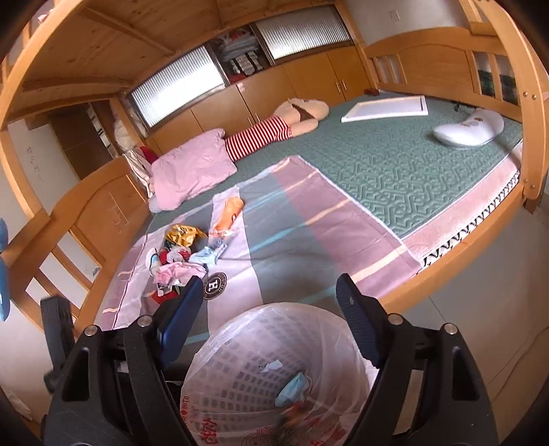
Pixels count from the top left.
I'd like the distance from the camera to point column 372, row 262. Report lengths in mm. 347 mm.
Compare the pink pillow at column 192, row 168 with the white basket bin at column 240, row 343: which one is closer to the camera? The nearer one is the white basket bin.
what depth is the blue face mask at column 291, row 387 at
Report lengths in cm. The depth is 31.5 cm.
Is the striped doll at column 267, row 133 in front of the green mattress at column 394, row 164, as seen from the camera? no
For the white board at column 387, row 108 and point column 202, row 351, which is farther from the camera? The white board at column 387, row 108 is more distant.
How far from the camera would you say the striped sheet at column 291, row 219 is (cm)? Its depth is about 55.2 cm.
